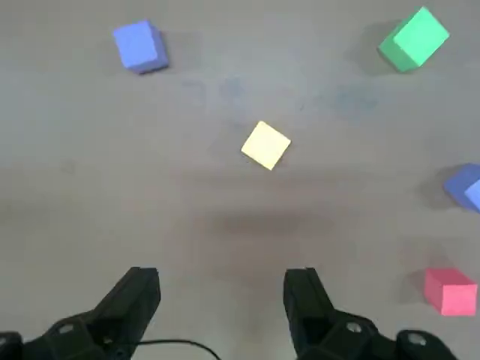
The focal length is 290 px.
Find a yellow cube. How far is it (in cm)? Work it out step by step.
Position in the image: (266, 145)
Edge pixels: (250, 135), (282, 156)
Size in the image = √((282 − 250)² + (156 − 135)²) = 38 px
Real size ≈ 6.4 cm
Depth = focal length × real size ÷ size in the image = 290 × 6.4 ÷ 38 = 48.8 cm
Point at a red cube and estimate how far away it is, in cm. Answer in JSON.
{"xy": [449, 289], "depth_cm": 51.7}
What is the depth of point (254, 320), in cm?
61.8
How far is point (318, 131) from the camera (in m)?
0.531
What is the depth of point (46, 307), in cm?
63.8
